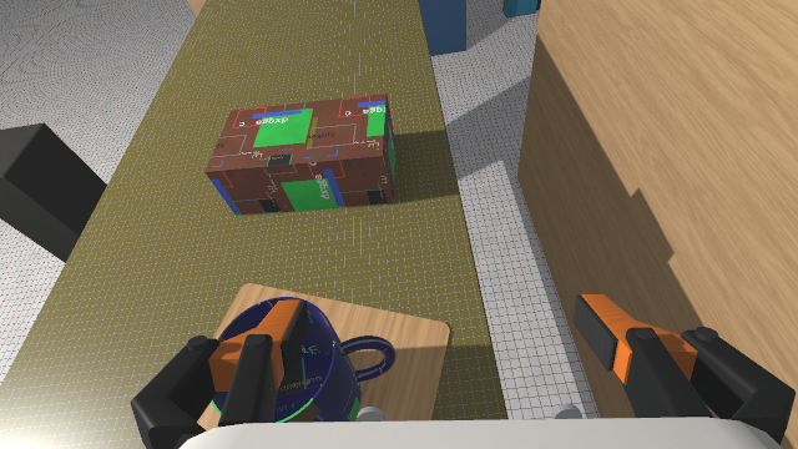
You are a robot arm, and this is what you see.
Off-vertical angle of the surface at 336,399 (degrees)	2 deg
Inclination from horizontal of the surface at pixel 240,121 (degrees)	0 deg
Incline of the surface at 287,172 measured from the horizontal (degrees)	90 deg
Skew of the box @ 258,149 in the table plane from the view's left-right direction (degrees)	1 deg
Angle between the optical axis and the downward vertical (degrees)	39 deg
